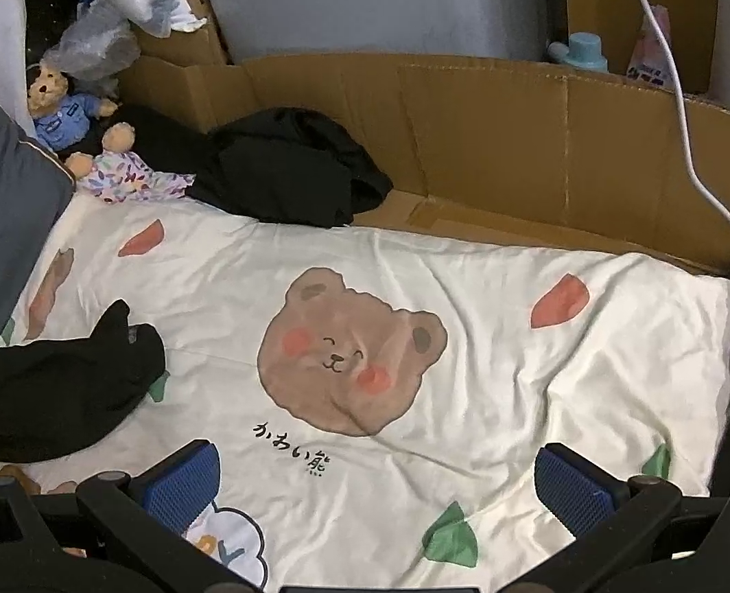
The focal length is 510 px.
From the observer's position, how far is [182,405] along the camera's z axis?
56.2cm

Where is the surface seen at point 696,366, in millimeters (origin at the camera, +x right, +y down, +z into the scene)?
(331, 66, 430)

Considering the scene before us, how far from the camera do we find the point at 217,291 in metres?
0.671

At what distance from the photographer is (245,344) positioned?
0.599m

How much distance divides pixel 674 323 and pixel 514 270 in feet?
0.640

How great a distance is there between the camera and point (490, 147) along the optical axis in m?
0.603

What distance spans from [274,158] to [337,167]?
0.092m

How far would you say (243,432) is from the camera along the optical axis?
20.41 inches

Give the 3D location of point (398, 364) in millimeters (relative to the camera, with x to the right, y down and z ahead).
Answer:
(35, 70, 529)

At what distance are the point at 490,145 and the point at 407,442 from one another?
1.211ft

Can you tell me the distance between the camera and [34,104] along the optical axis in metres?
0.735

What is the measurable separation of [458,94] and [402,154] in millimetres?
151

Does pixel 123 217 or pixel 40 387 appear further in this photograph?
pixel 123 217

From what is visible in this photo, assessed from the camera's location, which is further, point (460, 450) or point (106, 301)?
point (106, 301)

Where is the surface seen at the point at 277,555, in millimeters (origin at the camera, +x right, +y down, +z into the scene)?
(-83, 237, 423)

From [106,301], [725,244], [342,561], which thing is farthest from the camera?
[106,301]

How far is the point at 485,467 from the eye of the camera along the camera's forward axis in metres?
0.430

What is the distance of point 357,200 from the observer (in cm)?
73.0

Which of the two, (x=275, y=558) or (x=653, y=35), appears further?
(x=653, y=35)

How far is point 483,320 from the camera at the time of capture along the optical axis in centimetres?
54.0

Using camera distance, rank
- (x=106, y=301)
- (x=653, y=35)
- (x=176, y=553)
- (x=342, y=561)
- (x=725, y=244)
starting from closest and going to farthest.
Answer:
(x=176, y=553) < (x=342, y=561) < (x=725, y=244) < (x=653, y=35) < (x=106, y=301)

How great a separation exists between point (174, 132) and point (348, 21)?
16.54 inches

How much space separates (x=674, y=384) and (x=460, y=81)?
0.408m
